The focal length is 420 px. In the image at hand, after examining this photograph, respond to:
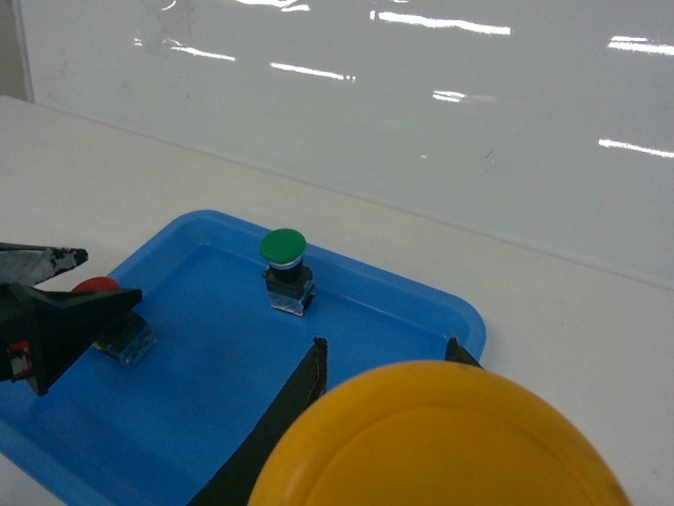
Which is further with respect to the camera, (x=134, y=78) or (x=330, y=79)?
(x=134, y=78)

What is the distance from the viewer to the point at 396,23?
43.2 centimetres

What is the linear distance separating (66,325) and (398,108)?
1.228 ft

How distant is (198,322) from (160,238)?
0.101m

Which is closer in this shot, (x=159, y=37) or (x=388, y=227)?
(x=388, y=227)

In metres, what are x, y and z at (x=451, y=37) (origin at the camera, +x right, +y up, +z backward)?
(0.107, 0.225, -0.414)

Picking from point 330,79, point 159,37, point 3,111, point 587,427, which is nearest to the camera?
point 587,427

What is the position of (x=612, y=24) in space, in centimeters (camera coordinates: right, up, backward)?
(23.1, 20.5, -35.6)

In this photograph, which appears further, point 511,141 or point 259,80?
point 259,80

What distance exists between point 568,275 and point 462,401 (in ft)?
1.308

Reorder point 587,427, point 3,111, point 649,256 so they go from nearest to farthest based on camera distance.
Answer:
point 587,427 < point 649,256 < point 3,111

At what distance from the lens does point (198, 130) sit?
0.605 m

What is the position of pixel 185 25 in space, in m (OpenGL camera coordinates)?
(-0.209, 0.316, -0.552)

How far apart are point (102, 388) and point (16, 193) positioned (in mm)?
368

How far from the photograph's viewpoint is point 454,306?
0.350 m

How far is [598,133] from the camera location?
0.389m

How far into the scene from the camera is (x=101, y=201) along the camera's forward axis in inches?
20.62

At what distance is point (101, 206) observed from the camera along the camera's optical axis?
0.516m

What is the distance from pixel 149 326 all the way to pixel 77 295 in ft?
0.245

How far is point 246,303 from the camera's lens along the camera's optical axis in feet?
1.291

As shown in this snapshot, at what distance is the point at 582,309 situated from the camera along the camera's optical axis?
0.383m

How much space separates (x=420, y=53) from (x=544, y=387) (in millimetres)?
342

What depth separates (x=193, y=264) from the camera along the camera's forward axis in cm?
43.4
